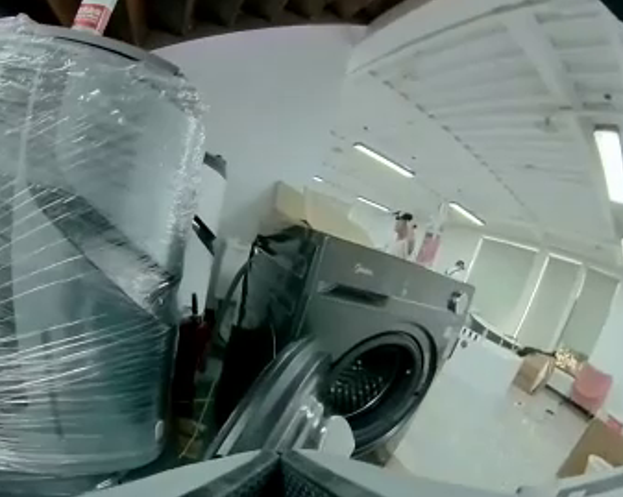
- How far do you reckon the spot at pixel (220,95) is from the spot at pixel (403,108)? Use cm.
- roughly 232.1cm
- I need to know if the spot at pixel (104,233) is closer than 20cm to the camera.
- no
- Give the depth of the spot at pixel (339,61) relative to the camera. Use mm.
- roughly 2011mm
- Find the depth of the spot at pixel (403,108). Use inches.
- roughly 125.1in
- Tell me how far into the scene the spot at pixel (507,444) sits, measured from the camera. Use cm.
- roughly 197.9cm
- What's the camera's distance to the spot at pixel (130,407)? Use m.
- roughly 0.415m
